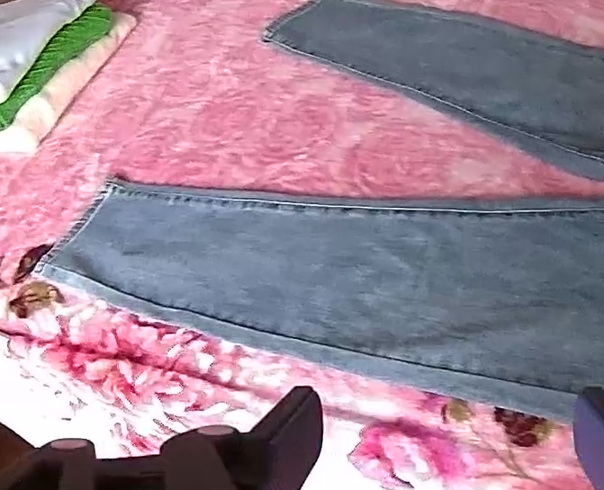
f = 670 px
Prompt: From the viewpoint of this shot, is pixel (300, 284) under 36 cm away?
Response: Nope

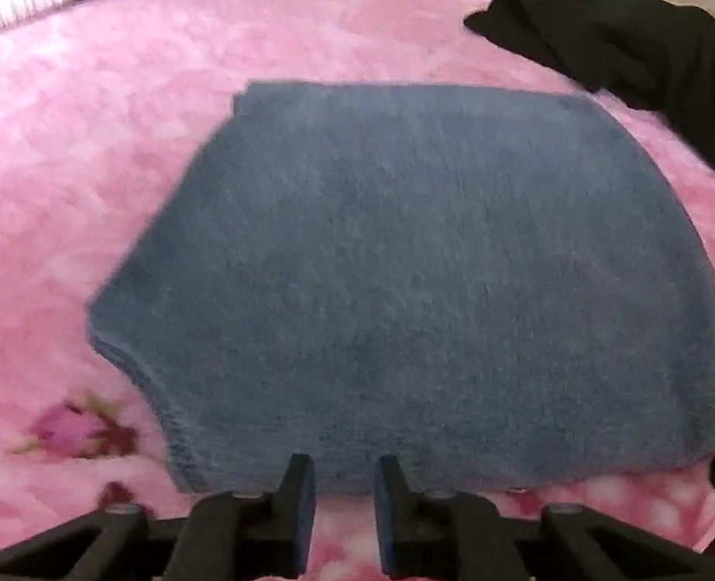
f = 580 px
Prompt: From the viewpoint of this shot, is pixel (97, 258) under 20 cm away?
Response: Nope

